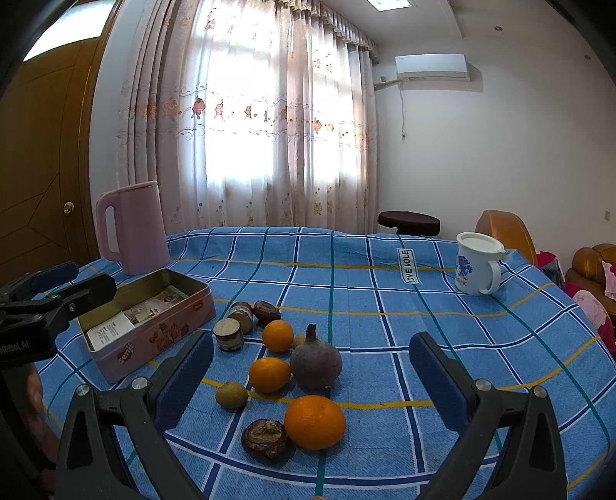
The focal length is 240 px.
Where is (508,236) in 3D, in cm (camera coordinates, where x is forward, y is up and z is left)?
(96.1, 15.8, -109.8)

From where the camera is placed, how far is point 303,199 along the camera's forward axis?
168.6cm

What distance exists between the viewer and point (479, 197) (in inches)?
73.32

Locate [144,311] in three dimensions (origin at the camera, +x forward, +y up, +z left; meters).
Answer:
(0.318, -0.078, 0.277)

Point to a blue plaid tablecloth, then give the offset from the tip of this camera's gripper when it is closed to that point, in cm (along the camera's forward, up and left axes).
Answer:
(385,337), offset (14.6, -5.5, -9.2)

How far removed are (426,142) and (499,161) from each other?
832 millimetres

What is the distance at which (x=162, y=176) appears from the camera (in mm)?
944

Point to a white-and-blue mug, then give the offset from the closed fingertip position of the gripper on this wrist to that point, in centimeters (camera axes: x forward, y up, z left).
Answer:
[477,269], offset (21.3, 2.8, -29.3)

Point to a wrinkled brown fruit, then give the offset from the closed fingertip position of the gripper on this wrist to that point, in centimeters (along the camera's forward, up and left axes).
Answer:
[265, 439], offset (0.8, -9.2, 3.4)

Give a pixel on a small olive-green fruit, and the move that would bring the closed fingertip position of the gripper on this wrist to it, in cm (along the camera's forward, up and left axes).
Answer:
[231, 395], offset (4.7, -7.8, 7.1)

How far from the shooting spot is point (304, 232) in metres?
0.53

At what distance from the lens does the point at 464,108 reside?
1623 mm

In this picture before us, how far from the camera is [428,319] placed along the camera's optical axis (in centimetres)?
30.3

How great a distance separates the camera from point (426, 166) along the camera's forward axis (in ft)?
7.03

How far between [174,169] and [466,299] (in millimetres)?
1251

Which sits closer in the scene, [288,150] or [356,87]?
[288,150]

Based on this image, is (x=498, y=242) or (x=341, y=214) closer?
(x=498, y=242)

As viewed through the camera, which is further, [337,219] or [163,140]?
[337,219]

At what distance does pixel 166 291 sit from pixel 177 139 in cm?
95.8

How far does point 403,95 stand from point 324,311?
9.010 ft

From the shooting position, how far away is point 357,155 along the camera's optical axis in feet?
6.97

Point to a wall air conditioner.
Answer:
(432,68)
